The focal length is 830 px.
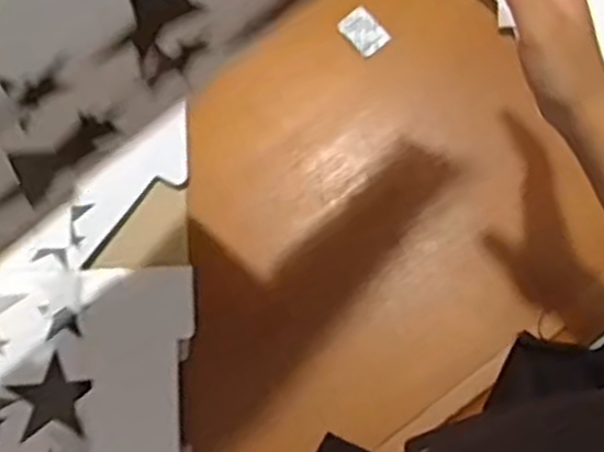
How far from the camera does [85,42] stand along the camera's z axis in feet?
1.032

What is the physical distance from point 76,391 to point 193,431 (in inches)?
3.58

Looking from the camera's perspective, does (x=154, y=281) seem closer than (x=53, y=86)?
No

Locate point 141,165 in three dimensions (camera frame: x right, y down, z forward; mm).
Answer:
(-128, -50, 684)

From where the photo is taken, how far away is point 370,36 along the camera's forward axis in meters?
0.696

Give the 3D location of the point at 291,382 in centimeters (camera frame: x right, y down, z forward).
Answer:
(-0.7, 12.0, 65.0)

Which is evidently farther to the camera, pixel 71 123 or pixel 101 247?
pixel 101 247

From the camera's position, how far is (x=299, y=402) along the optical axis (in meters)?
0.646

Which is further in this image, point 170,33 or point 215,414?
point 215,414

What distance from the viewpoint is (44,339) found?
0.639 metres

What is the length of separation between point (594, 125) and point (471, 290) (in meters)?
0.236

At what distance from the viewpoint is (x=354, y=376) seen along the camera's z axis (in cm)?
64.9

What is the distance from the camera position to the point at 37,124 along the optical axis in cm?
33.7

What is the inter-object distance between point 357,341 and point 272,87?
0.220 m

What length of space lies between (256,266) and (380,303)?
4.05 inches

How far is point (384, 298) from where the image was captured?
2.154ft

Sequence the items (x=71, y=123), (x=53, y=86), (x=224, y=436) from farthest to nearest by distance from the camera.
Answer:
1. (x=224, y=436)
2. (x=71, y=123)
3. (x=53, y=86)

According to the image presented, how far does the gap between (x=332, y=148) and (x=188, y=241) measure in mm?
137

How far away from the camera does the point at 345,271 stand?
663mm

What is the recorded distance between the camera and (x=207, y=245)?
26.40 inches

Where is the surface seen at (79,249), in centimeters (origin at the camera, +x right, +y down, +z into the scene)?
(-17.1, 1.7, 66.6)

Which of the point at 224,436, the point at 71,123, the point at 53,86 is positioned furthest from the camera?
the point at 224,436

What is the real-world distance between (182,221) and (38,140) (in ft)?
1.089
